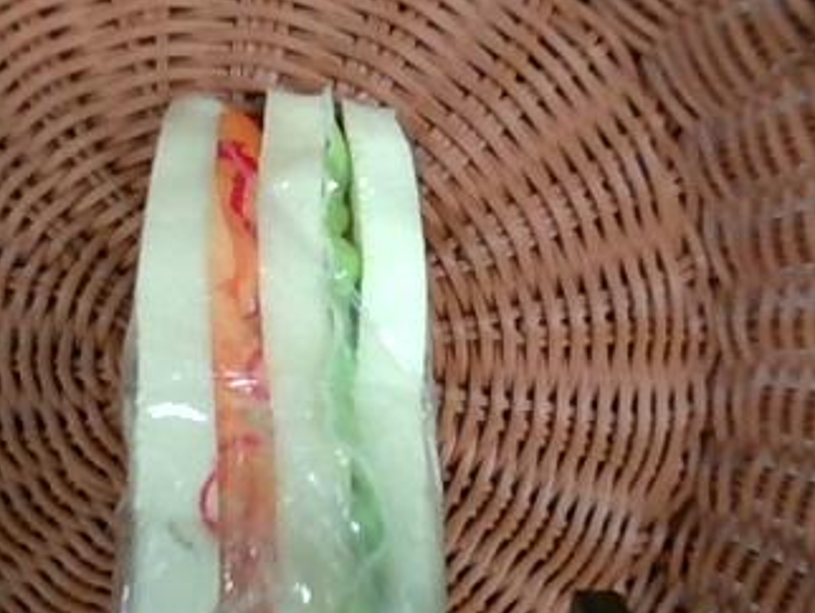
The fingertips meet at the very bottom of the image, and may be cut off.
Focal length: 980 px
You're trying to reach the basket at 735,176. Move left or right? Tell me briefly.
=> Right.
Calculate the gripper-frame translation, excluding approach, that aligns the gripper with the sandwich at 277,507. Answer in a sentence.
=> 0.1 centimetres to the left and 2.2 centimetres up should do it.
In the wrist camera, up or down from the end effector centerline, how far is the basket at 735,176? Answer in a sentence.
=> Nudge it 6.9 centimetres up.
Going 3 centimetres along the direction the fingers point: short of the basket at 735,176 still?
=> yes
